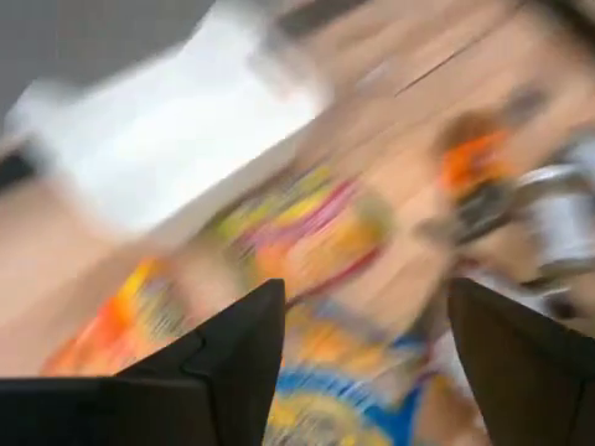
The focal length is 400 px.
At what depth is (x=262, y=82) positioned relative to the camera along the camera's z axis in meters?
0.39

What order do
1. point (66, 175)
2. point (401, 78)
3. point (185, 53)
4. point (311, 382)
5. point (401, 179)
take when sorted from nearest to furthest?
point (311, 382) → point (66, 175) → point (185, 53) → point (401, 179) → point (401, 78)

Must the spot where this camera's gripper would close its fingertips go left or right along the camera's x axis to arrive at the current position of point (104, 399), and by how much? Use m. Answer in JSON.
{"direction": "left", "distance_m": 0.038}

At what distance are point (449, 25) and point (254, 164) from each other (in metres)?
0.36

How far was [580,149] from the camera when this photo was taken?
386 millimetres

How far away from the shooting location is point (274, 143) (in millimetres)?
309

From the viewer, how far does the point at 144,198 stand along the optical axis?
1.175 feet

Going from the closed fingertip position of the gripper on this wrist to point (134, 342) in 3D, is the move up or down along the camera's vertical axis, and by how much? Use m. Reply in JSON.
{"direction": "down", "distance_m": 0.063}

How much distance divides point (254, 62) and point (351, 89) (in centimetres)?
11.6

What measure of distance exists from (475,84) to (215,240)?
35.7cm

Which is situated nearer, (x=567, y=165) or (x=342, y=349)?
(x=342, y=349)

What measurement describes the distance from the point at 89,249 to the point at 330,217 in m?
0.20

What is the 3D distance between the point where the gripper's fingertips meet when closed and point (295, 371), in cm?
19.6

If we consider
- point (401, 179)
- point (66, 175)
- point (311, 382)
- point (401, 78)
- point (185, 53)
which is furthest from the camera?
point (401, 78)

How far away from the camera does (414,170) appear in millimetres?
412

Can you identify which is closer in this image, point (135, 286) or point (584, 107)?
point (135, 286)

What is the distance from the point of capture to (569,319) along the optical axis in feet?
1.16

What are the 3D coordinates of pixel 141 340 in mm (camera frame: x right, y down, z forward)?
(-107, 82, 289)

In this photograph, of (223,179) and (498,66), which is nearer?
(223,179)

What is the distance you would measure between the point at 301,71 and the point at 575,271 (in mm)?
345

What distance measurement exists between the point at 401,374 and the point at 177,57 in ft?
1.06

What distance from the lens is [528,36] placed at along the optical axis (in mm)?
512

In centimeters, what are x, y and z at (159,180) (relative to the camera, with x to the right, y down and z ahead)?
(-12.1, -3.8, 36.7)

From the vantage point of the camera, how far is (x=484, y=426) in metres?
0.30

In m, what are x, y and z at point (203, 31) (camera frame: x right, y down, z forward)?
(-0.081, -0.168, 0.362)

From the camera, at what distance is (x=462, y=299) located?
9.3 cm

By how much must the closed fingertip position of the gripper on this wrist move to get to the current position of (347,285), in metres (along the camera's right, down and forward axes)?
(0.025, 0.036, 0.250)
